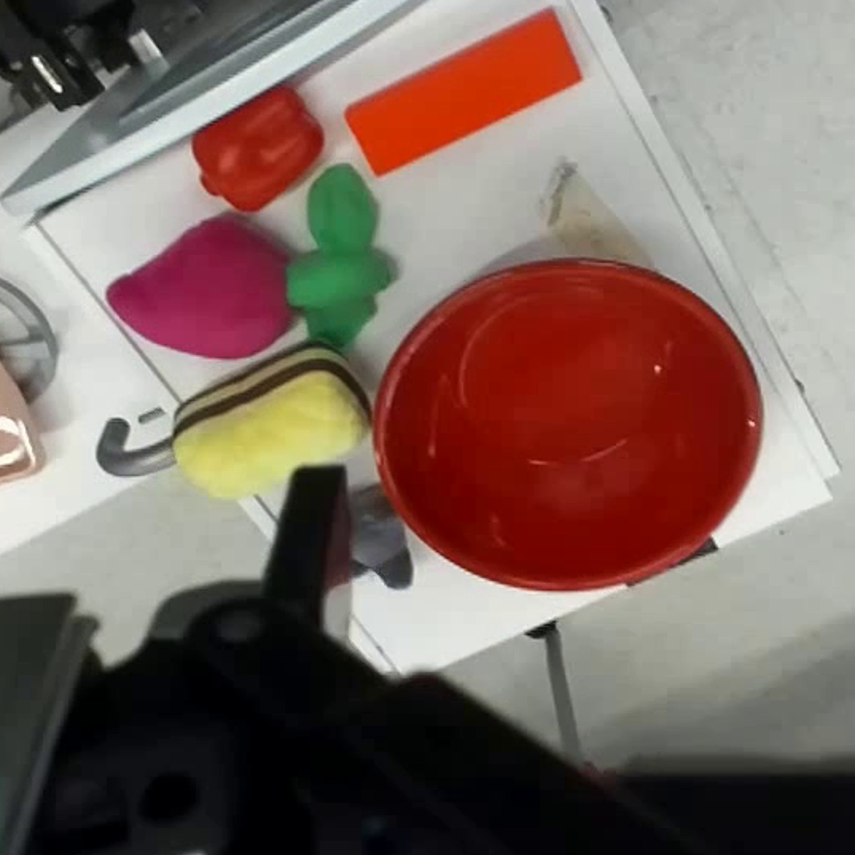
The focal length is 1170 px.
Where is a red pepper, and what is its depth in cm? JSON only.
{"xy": [260, 148], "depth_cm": 43.6}
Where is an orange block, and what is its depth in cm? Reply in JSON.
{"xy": [465, 93], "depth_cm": 45.0}
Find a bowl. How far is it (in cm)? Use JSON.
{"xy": [566, 422], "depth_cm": 53.5}
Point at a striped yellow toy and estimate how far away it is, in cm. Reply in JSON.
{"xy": [271, 430], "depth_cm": 48.6}
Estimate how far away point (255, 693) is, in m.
0.104
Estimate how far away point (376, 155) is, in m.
0.459
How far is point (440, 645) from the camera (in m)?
0.603
